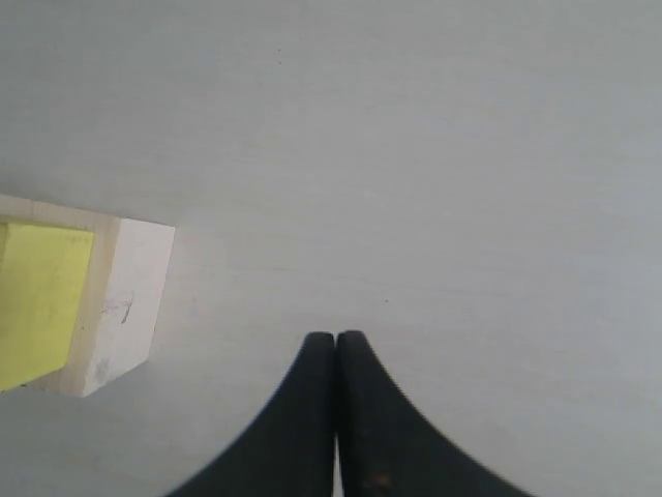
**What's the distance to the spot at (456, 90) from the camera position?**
307 millimeters

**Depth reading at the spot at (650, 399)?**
298 millimeters

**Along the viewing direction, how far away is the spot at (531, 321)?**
300 millimeters

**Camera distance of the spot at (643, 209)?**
302 millimeters

